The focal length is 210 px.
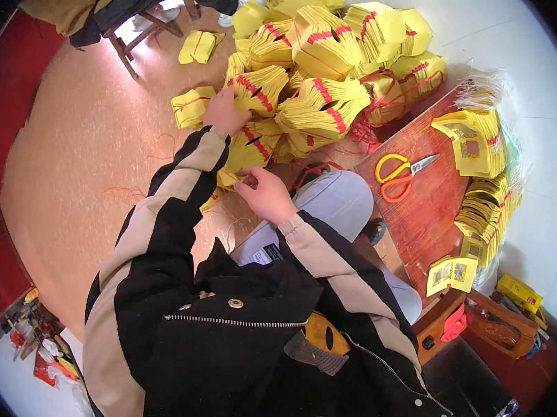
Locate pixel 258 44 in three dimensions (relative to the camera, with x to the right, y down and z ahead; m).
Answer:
(-0.049, -0.430, 0.433)

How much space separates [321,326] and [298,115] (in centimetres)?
37.1

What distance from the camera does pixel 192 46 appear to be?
62.1 cm

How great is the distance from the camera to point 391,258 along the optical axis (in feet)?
3.38

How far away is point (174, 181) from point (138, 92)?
782mm

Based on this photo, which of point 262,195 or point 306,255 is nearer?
point 306,255

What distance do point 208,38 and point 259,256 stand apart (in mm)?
836

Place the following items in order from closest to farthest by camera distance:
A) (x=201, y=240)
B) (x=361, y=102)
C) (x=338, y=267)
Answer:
(x=338, y=267)
(x=361, y=102)
(x=201, y=240)

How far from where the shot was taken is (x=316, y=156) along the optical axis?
0.89 metres

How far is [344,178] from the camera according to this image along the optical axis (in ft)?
1.39

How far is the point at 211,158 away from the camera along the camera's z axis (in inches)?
14.89

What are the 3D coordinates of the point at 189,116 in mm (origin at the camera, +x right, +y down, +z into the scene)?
(-327, -345, 688)

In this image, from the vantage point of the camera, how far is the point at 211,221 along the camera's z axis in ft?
2.97

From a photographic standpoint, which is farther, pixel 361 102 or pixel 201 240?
pixel 201 240

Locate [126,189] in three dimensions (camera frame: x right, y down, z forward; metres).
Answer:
(-0.731, -0.092, 0.832)

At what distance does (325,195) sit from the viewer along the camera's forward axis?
16.17 inches

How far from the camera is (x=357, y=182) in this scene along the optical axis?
42.5 centimetres

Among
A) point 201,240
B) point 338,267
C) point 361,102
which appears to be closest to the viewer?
point 338,267

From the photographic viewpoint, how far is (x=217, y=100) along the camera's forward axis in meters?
0.42

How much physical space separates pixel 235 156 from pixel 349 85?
0.33 meters

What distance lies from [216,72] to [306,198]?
2.433ft

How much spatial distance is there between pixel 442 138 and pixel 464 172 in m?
0.13

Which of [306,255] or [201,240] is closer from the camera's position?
[306,255]
